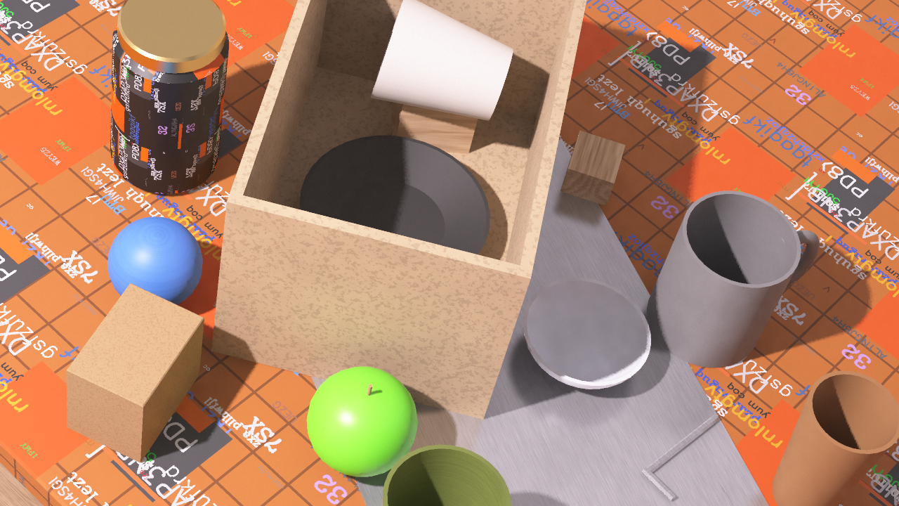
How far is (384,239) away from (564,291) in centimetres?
23.2

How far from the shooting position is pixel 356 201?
4.432ft

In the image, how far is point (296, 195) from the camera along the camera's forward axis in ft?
4.445

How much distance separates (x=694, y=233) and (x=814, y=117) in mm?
241

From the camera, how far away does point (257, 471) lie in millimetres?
1208

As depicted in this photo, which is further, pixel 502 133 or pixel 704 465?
pixel 502 133

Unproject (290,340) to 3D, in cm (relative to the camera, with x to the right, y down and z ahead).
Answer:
(-11.1, 6.1, 123.2)

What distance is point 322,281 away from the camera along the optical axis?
3.848ft

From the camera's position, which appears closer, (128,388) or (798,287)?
(128,388)

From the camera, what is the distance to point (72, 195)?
132.5cm

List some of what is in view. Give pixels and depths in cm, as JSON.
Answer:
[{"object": "cup", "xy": [848, 422], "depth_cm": 123.4}]

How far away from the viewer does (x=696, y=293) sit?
126.8 cm

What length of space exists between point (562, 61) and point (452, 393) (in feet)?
0.810

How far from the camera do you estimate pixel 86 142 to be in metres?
1.358

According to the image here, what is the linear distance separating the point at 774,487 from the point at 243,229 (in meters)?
0.424

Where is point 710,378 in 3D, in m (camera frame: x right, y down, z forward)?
(0.195, 0.093, 1.319)

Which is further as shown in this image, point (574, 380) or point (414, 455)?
point (574, 380)

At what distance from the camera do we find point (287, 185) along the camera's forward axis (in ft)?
4.461
